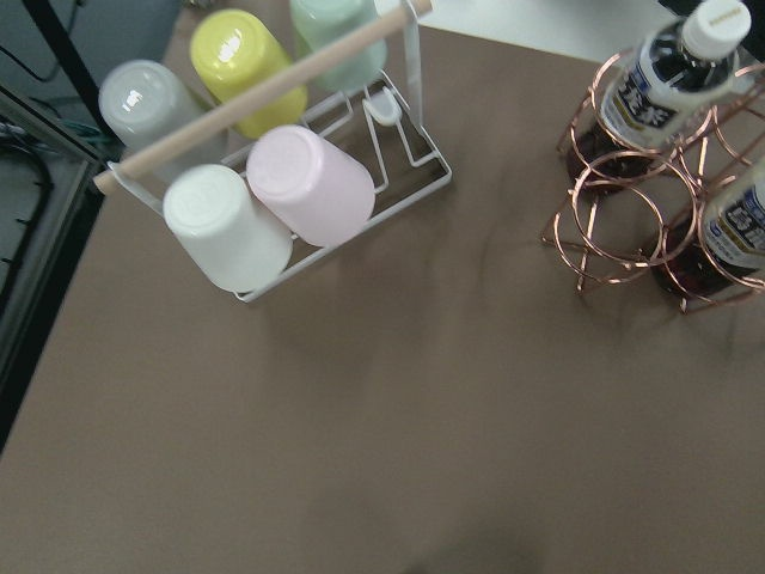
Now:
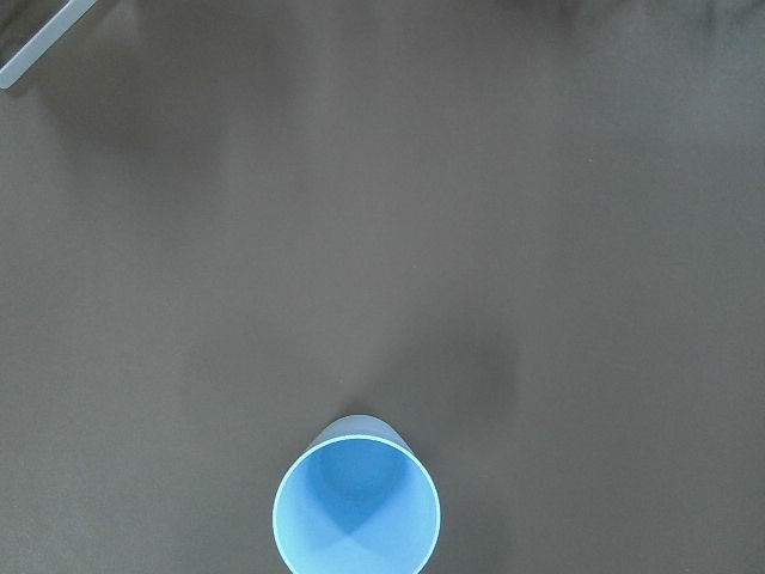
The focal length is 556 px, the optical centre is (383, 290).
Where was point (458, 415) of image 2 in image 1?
out of view
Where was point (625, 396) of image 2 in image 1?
out of view
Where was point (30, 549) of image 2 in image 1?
out of view
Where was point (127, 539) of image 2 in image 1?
out of view
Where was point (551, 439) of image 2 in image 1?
out of view
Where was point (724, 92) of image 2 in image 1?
out of view
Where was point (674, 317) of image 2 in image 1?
out of view
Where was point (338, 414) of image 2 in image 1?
out of view
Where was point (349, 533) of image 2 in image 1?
out of view
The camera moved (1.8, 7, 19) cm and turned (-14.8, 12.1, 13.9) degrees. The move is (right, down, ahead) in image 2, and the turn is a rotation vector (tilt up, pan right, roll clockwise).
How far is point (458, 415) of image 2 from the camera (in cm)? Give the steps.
Match in image 1: out of view, so can't triangulate
Depth: about 34.0 cm
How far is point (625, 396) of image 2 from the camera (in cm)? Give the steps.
Match in image 1: out of view, so can't triangulate
Depth: about 34.3 cm
